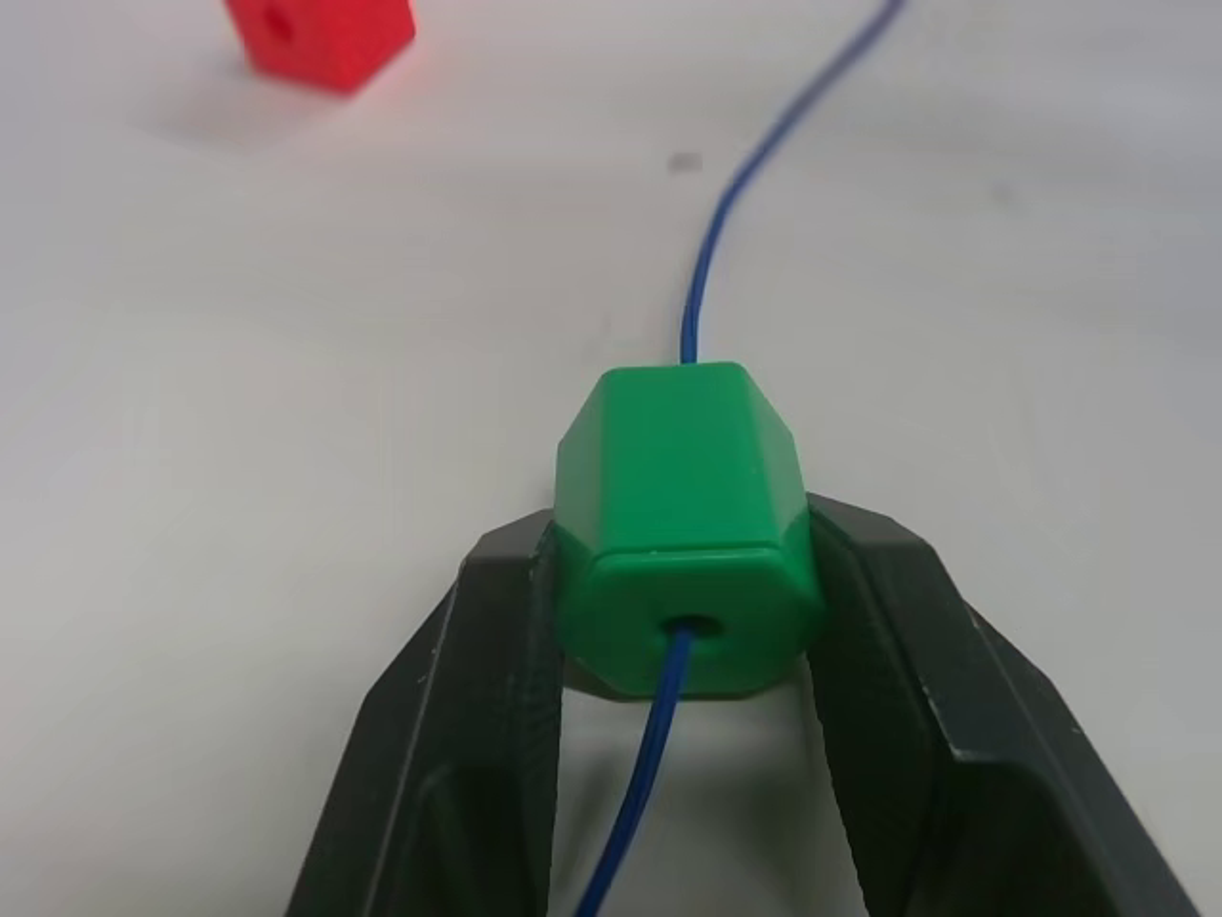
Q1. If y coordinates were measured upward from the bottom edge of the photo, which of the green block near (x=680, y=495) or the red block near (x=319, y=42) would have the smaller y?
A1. the green block

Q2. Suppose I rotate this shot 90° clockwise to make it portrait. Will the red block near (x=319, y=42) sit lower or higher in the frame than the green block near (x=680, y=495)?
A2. higher

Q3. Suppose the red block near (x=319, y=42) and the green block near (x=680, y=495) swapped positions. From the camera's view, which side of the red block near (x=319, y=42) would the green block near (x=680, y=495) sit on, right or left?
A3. left

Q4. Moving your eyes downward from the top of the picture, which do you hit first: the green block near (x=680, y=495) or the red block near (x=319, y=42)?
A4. the red block

